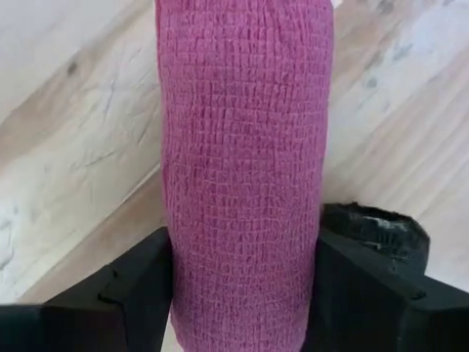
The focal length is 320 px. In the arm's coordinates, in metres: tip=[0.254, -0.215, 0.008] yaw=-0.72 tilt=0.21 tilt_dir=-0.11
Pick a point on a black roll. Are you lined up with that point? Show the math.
Black roll: at (380, 232)
Where the gripper would land: (239, 234)
Offset right in the image: about 0.046 m
Offset up in the image: about 0.003 m
Image right, in the arm's axes = (cos(yaw), sin(yaw)) = (cos(-0.72), sin(-0.72)) = (0.752, -0.659)
Image up, in the arm's axes = (-sin(yaw), cos(yaw)) = (0.659, 0.752)
Move = offset right * image right + offset up * image up = 0.046 * (0.752, -0.659) + 0.003 * (0.659, 0.752) = (0.037, -0.028) m
New position = tip + move = (0.254, -0.215) + (0.037, -0.028) = (0.291, -0.243) m
Length of the move = sqrt(0.037^2 + (-0.028)^2) = 0.046 m
Lined up (within 0.02 m)? 0.046 >= 0.02, so no
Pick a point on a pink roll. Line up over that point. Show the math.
Pink roll: at (246, 167)
Where the gripper would land: (239, 234)
Offset right in the image: about -0.006 m, after correcting for the viewing angle (in raw pixels, the point is right of the landing spot)
Offset up in the image: about 0.029 m
Image right, in the arm's axes = (cos(yaw), sin(yaw)) = (cos(-0.72), sin(-0.72)) = (0.752, -0.659)
Image up, in the arm's axes = (-sin(yaw), cos(yaw)) = (0.659, 0.752)
Move = offset right * image right + offset up * image up = -0.006 * (0.752, -0.659) + 0.029 * (0.659, 0.752) = (0.015, 0.026) m
New position = tip + move = (0.254, -0.215) + (0.015, 0.026) = (0.269, -0.189) m
Length of the move = sqrt(0.015^2 + 0.026^2) = 0.030 m
Lined up to begin with (within 0.02 m)? 0.030 >= 0.02, so no
